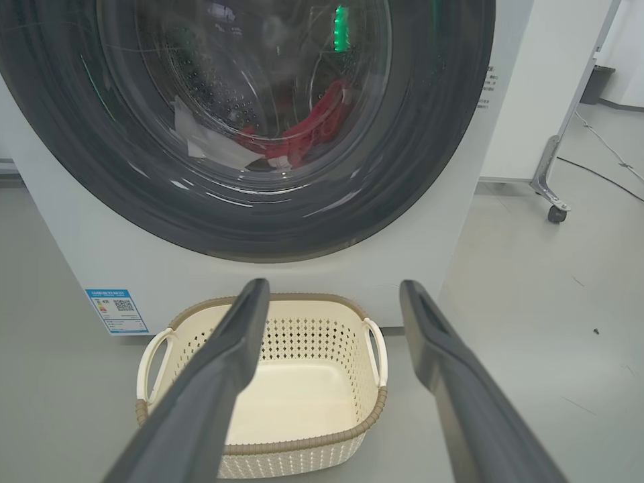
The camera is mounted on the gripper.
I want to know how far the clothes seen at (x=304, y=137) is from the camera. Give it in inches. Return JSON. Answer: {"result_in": 16.0}
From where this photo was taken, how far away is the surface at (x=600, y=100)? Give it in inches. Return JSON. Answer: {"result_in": 92.2}
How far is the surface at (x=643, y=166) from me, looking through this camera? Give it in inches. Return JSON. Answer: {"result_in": 54.3}
